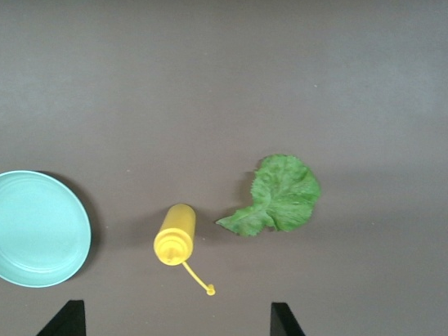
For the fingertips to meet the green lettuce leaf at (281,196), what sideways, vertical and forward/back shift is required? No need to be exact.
right: 141 mm, up: 18 mm and forward: 340 mm

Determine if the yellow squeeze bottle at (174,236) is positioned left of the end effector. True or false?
true

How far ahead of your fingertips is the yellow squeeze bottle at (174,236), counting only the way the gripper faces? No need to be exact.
213 mm

